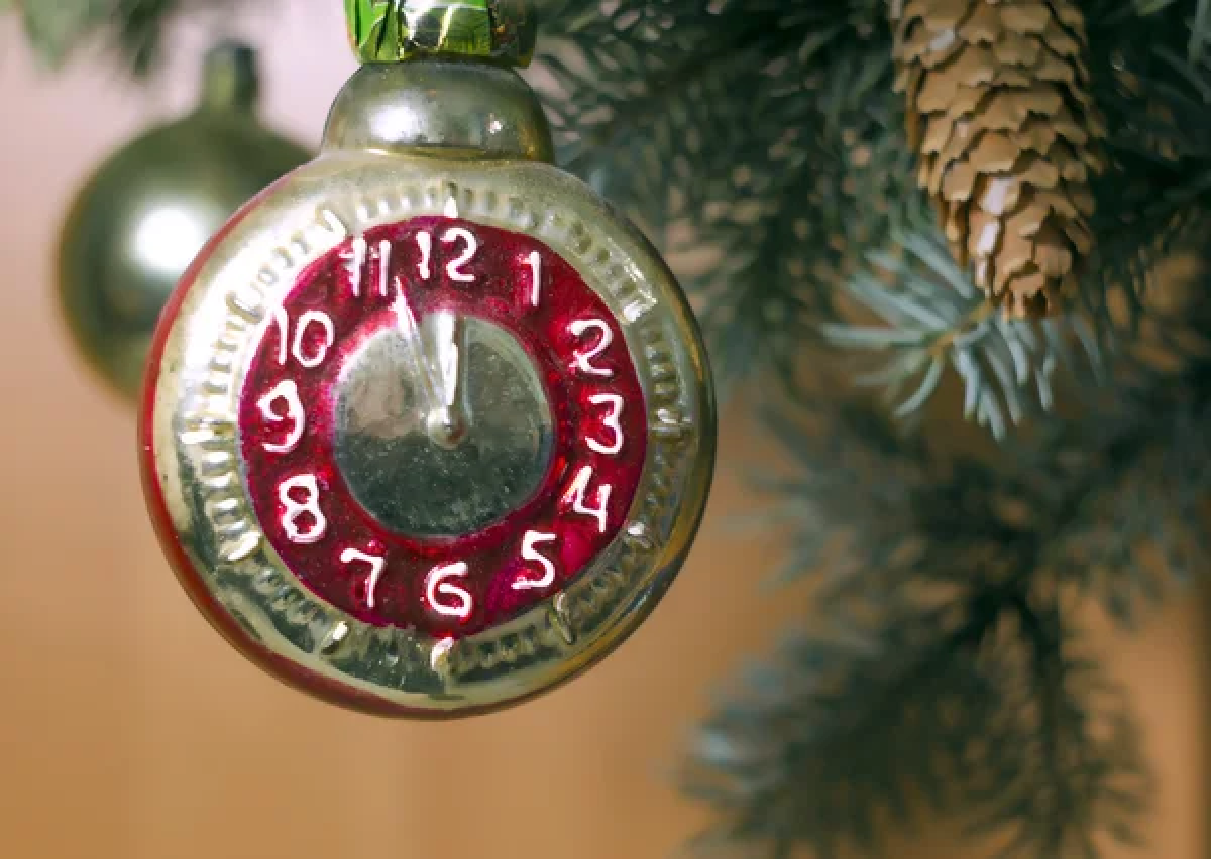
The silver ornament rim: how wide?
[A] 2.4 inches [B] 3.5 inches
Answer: [A]
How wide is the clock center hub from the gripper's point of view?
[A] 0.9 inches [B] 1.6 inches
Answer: [A]
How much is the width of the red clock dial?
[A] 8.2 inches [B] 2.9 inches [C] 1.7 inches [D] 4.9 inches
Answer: [C]
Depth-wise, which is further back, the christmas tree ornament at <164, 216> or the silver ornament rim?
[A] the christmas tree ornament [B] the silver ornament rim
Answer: [A]
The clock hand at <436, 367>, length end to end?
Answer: 0.7 inches
